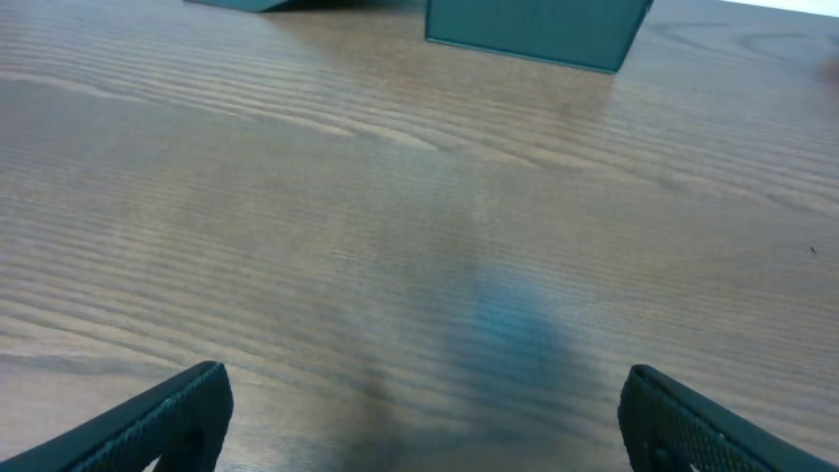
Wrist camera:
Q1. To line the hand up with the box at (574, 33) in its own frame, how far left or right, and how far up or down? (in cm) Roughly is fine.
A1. Move the gripper 13 centimeters to the right and 7 centimeters up.

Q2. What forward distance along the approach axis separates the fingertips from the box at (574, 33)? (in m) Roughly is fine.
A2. About 0.34 meters, forward only.

